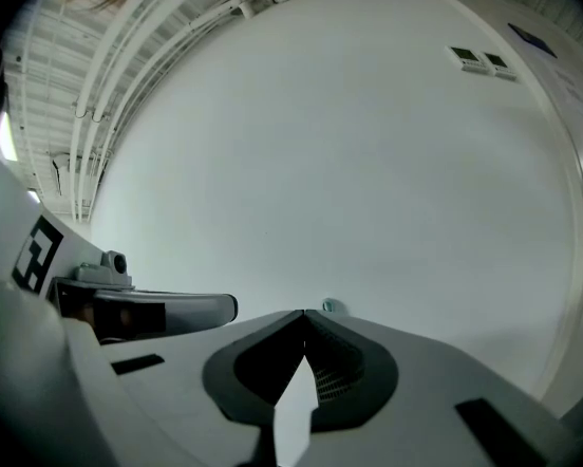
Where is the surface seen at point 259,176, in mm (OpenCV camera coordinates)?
(-70, -120, 328)

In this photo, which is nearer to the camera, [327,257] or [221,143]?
[327,257]

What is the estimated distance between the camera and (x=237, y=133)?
35.8cm

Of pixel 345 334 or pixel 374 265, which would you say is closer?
pixel 345 334

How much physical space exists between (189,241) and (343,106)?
516mm

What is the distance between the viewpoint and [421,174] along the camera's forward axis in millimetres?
202

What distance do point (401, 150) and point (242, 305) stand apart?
453 millimetres

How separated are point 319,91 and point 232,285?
482 millimetres

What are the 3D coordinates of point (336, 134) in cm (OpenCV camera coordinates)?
(8.1, -18.6, 26.0)

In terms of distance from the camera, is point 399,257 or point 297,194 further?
point 297,194

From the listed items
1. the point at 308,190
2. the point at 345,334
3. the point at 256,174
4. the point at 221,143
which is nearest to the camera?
the point at 345,334

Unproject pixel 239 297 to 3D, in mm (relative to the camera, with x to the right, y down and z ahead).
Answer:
(-123, 148, 354)

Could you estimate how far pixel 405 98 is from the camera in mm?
201

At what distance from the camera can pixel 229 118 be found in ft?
1.22

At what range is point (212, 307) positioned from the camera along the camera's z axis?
10.2cm

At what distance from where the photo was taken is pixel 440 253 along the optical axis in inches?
7.55

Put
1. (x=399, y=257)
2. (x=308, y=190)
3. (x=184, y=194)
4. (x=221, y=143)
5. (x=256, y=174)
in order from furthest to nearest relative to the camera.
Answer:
(x=184, y=194) → (x=221, y=143) → (x=256, y=174) → (x=308, y=190) → (x=399, y=257)

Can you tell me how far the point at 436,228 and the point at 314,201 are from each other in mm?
214

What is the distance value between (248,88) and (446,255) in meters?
0.61

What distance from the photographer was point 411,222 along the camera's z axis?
0.21 metres

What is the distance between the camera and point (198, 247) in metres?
0.41

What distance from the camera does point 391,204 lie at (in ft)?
0.74

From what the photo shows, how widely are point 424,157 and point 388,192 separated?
3.64 inches
